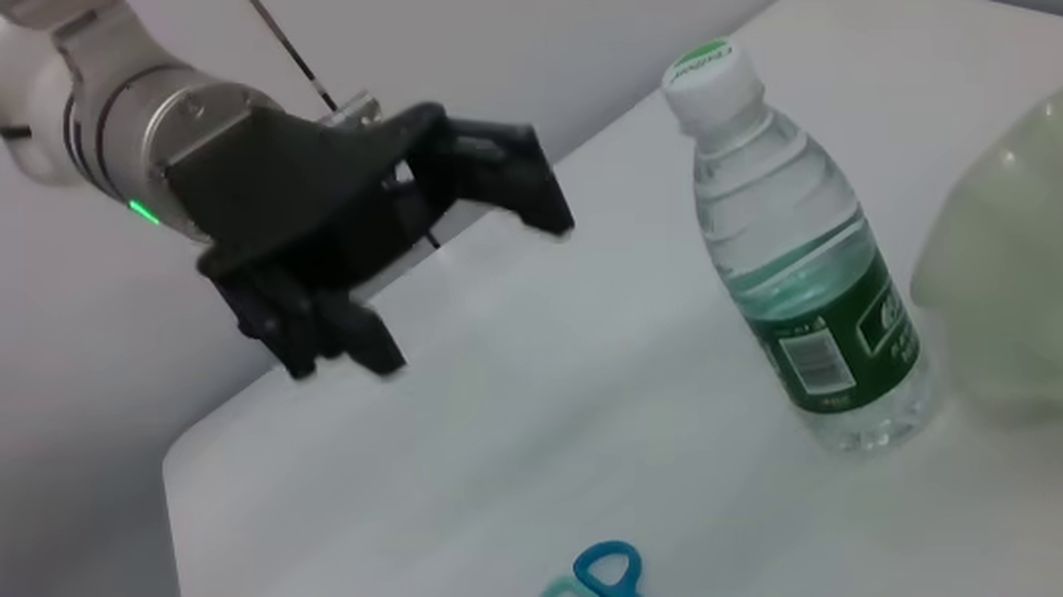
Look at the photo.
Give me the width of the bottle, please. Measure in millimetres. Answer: 59 millimeters
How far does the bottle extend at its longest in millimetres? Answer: 177 millimeters
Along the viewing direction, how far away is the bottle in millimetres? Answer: 451 millimeters
